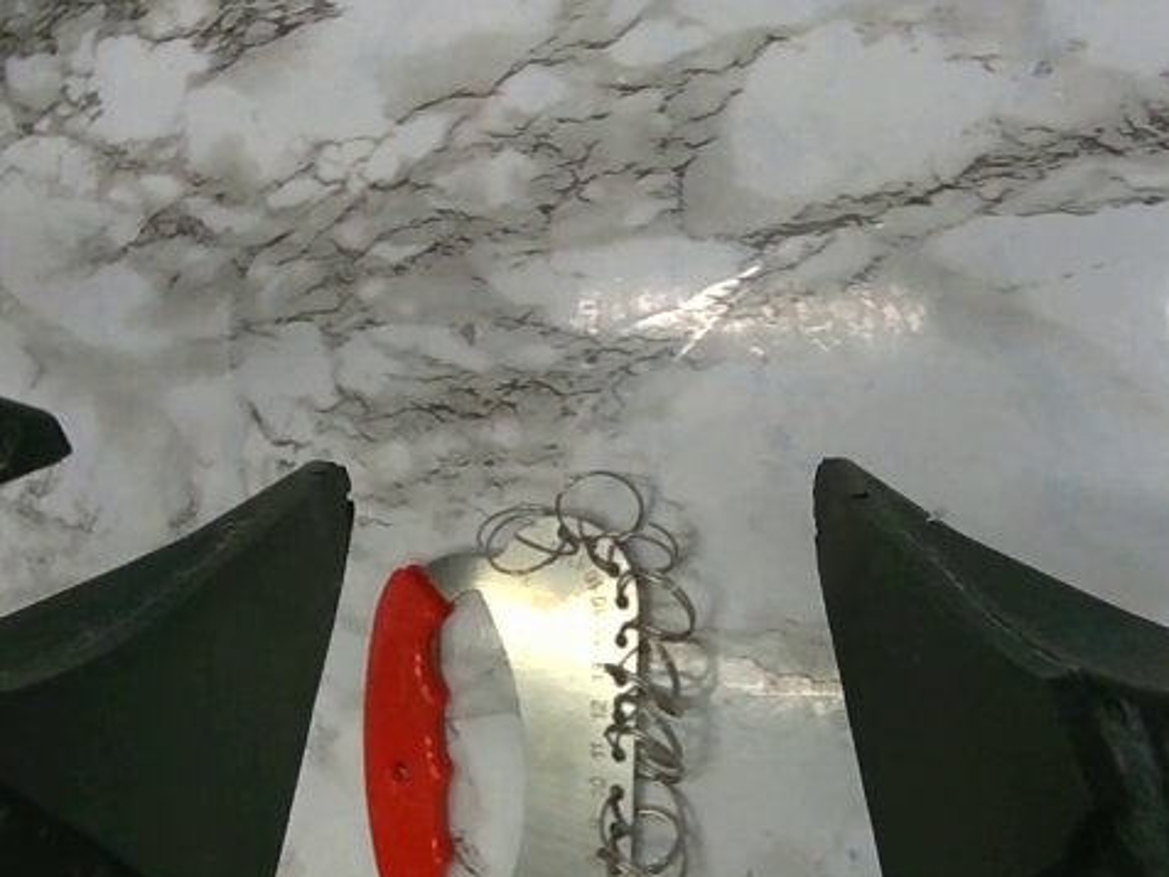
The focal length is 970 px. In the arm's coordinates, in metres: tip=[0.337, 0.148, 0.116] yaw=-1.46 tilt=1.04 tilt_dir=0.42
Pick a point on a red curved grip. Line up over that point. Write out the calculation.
Red curved grip: pixel (403, 686)
Going straight down, the gripper lands at: (783, 470)
Gap right in the picture ≈ -0.117 m
Gap up in the picture ≈ -0.062 m
Picture right, in the arm's axes = (cos(yaw), sin(yaw)) = (cos(-1.46), sin(-1.46)) = (0.111, -0.994)
Picture up, in the arm's axes = (-sin(yaw), cos(yaw)) = (0.994, 0.111)
Move = gap right · picture right + gap up · picture up = -0.117 · (0.111, -0.994) + (-0.062) · (0.994, 0.111) = (-0.075, 0.109) m
New position = tip + move = (0.337, 0.148) + (-0.075, 0.109) = (0.262, 0.257) m
Distance to move = √((-0.075)² + 0.109²) = 0.132 m
Lined up already (within 0.02 m)? 0.132 ≥ 0.02, so no
